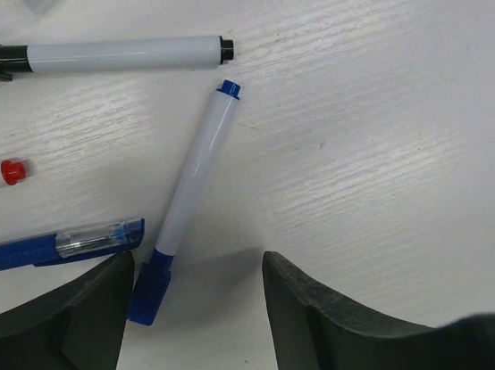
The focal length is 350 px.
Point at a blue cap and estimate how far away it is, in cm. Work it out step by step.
Pixel: (148, 289)
Edges: (138, 323), (163, 254)
Apparent span = √((163 − 138)² + (323 − 254)²) = 73 px
True span ≈ 3.3 cm
Depth = focal length × true span / apparent span = 350 × 3.3 / 73 = 15.8 cm
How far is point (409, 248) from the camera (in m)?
0.160
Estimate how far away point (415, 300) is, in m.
0.168
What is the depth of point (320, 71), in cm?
13.4
